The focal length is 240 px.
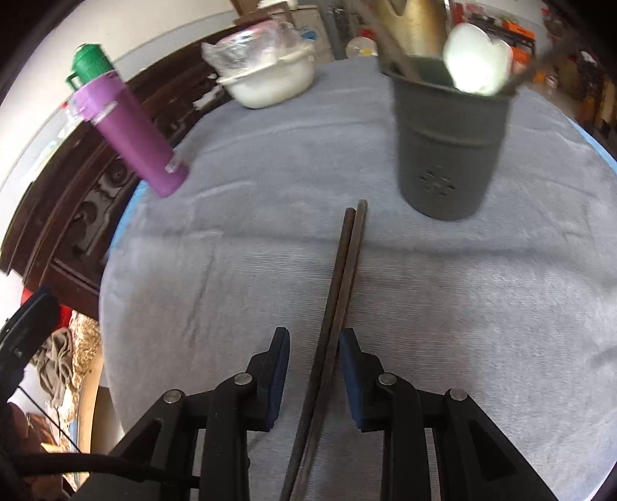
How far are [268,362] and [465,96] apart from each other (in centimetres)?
14.7

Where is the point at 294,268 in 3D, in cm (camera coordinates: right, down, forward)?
(-1.2, -0.3, 17.0)

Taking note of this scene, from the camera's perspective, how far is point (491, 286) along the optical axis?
0.403 ft

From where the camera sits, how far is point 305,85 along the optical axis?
321 millimetres

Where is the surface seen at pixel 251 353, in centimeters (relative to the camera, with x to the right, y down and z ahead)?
(-4.1, 5.5, 15.0)

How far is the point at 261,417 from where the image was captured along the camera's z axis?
6.5 cm

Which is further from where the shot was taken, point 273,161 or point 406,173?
point 273,161

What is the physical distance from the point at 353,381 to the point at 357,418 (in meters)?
0.016

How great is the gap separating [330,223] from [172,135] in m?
0.475

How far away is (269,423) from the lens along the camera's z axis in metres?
0.068

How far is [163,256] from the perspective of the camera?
0.224 m

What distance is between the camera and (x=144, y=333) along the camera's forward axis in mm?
186

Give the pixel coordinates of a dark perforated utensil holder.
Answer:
(451, 127)

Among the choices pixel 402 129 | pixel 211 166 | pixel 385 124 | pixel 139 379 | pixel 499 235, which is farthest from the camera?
pixel 211 166

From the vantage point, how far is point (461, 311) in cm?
12.3

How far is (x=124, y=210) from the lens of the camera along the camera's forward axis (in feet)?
1.068

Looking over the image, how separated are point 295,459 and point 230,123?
46.3cm

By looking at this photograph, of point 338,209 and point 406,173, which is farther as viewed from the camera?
point 338,209
